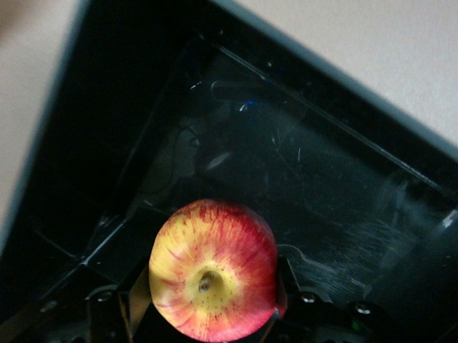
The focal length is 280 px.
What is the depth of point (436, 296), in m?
0.220
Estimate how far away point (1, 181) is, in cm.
23.8
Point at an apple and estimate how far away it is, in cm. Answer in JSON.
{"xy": [213, 257], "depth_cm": 13.1}
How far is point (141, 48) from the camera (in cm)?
14.2
